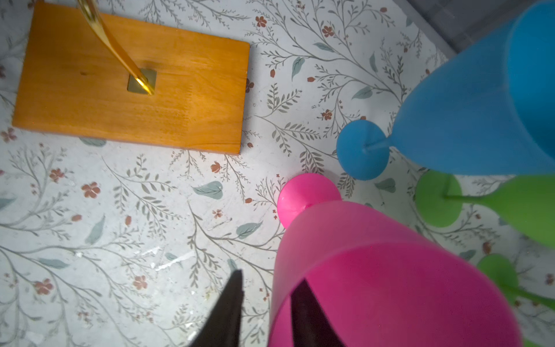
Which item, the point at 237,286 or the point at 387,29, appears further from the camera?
the point at 387,29

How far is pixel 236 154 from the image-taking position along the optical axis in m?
0.221

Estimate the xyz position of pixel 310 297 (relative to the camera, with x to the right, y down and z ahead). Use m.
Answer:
(0.016, 0.045, 0.073)

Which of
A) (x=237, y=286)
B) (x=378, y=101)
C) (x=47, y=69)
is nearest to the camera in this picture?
(x=237, y=286)

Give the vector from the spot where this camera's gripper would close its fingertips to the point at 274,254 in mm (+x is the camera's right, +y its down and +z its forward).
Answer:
(6, 42, 134)

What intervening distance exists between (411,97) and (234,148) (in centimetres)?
16.2

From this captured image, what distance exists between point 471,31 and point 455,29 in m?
0.021

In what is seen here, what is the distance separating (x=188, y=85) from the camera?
8.20 inches

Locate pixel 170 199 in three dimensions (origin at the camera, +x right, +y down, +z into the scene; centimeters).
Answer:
(-10.9, 3.0, 21.6)

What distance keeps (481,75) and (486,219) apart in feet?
0.966

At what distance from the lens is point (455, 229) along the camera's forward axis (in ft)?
0.882

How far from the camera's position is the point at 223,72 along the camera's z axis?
0.215m

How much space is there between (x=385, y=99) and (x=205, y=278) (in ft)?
1.021

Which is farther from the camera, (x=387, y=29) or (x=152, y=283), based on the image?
(x=387, y=29)

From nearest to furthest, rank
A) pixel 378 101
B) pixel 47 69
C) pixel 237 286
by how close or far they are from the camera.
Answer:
pixel 237 286 → pixel 47 69 → pixel 378 101

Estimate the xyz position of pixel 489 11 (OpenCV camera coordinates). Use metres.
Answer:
(0.295, -0.198, 0.259)

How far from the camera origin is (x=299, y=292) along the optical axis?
78 mm

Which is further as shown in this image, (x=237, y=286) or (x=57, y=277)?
(x=57, y=277)

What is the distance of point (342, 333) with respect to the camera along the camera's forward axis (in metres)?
0.102

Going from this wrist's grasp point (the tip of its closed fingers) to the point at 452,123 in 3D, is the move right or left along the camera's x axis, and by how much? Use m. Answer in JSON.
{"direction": "right", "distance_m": 0.106}

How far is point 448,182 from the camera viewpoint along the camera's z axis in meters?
0.269

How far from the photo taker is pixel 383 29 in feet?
0.894

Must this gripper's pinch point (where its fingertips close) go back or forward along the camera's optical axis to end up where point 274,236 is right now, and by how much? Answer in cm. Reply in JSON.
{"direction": "forward", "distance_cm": 13.6}

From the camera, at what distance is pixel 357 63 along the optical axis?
26.3cm

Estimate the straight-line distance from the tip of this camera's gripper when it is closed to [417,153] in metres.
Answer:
0.140

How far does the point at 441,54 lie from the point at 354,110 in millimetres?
166

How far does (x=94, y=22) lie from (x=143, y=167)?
0.124m
